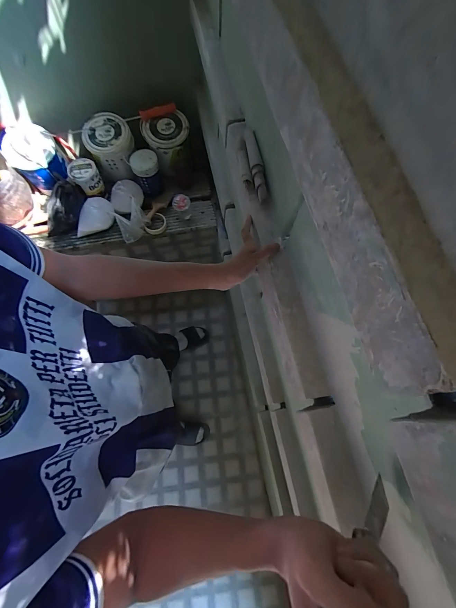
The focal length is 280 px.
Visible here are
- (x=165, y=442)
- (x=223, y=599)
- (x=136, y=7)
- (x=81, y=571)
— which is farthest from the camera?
(x=223, y=599)

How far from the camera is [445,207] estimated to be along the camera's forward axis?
181 millimetres

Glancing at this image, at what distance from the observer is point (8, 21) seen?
2.611 ft

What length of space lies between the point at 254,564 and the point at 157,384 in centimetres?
35.5

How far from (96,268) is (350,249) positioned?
0.40 metres

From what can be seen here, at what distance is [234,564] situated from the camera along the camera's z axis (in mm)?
261

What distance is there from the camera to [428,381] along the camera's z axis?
0.17 m

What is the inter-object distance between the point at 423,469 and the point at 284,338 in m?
0.29

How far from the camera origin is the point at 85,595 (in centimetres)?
25.3

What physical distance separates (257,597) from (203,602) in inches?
9.31

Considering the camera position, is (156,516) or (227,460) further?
(227,460)

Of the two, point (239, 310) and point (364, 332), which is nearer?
point (364, 332)

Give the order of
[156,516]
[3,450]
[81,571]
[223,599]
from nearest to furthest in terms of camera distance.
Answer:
[3,450] < [81,571] < [156,516] < [223,599]

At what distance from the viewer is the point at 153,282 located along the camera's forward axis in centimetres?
49.1

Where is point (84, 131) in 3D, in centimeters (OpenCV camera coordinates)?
(-53.0, -63.6, 101.7)

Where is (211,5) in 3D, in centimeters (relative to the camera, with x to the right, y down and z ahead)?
(-4.6, -81.3, 74.9)

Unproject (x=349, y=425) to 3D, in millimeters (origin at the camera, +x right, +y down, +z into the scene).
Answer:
(173, 172, 391)

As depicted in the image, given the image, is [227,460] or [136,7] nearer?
[136,7]

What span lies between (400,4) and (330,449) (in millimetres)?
463

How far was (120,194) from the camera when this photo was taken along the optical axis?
109.2 cm

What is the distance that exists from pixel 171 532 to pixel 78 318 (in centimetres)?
31.8

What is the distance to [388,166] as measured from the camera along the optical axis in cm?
21.3

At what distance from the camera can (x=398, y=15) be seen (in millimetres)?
191
